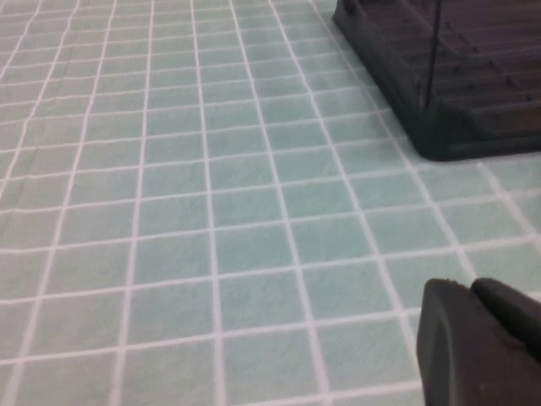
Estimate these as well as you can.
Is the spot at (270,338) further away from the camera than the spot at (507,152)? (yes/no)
No.
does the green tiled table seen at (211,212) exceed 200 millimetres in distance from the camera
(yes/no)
Yes.
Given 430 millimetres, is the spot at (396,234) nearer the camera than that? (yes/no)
Yes.
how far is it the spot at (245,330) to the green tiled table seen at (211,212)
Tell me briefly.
Roughly 108 millimetres.
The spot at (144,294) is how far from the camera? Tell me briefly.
The camera is 315 millimetres from the spot at (144,294).
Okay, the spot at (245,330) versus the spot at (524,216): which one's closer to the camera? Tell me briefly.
Should be the spot at (245,330).
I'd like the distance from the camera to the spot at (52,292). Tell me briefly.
I'd estimate 323 millimetres.
